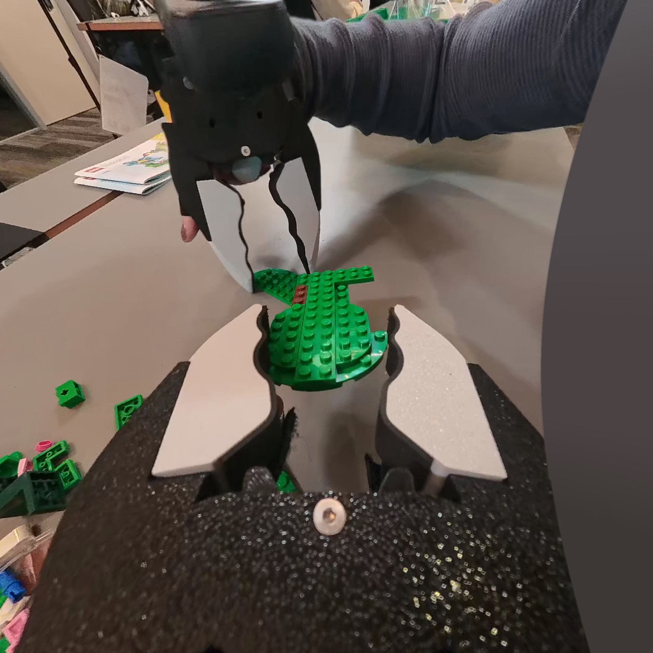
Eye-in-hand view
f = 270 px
| the grey table seen at (106, 300) ↔ the surface at (126, 248) distance | 8.0cm |
| the grey table seen at (106, 300) camera distance | 24.9cm |
| the surface at (75, 137) to the surface at (287, 148) straight line | 381.3cm |
| the surface at (335, 46) or the surface at (126, 248) in front | the surface at (335, 46) |
